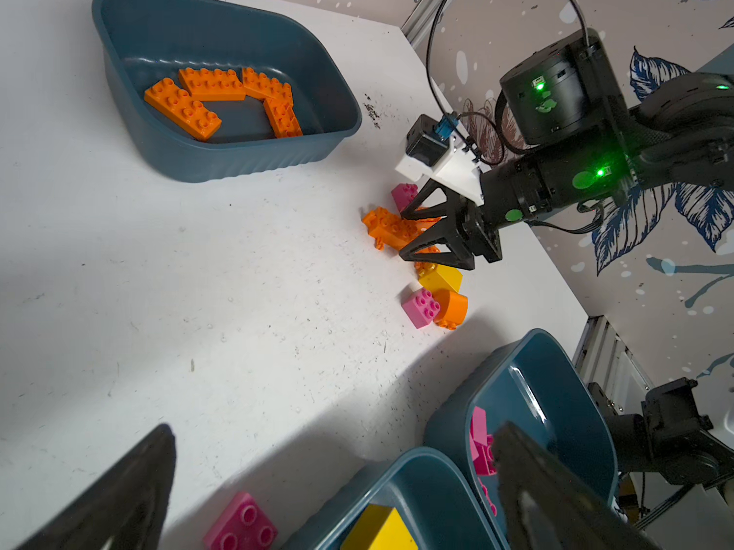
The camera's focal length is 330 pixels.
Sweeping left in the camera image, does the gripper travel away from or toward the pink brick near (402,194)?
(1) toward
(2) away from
2
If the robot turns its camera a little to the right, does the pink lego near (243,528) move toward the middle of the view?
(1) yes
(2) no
2
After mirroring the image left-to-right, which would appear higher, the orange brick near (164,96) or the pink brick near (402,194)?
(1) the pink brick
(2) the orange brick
2
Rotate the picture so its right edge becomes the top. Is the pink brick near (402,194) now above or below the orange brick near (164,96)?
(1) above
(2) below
1
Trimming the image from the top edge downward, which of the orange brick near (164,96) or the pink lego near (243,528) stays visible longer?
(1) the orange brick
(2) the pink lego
2
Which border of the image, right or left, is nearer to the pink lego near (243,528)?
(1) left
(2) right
1
